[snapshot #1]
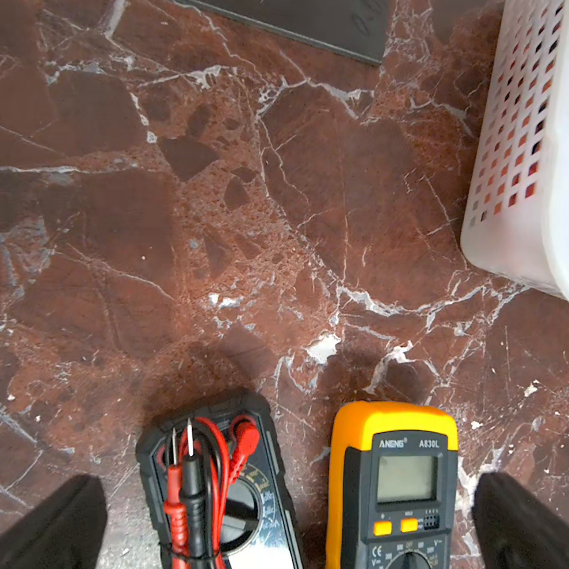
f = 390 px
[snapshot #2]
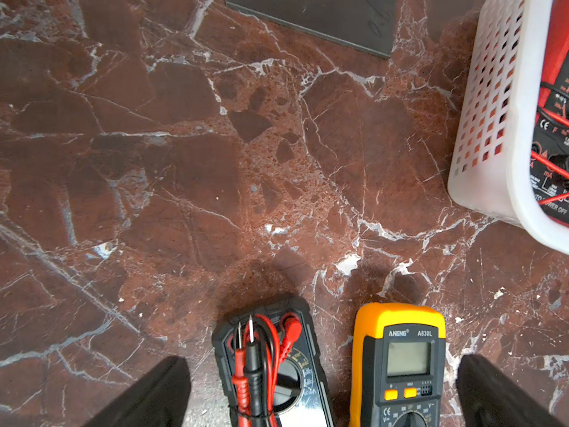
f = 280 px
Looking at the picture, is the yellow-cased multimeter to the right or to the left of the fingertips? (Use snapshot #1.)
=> Right.
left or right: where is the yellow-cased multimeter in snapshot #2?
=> Right.
